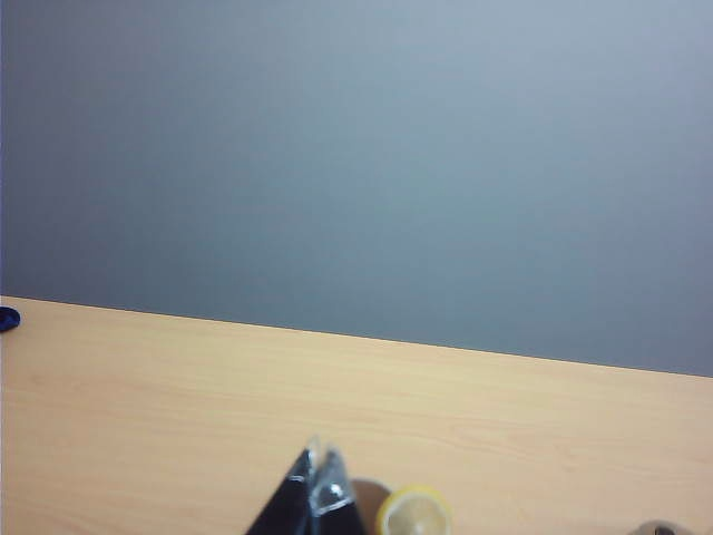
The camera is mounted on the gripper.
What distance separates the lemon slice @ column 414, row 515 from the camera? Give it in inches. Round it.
13 in
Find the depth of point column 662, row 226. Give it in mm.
671 mm
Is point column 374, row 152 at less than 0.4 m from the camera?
No
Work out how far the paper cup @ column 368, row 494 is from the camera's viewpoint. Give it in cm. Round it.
37 cm
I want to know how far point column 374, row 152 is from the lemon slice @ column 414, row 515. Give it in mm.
451 mm
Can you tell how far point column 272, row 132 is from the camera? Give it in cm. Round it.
66 cm
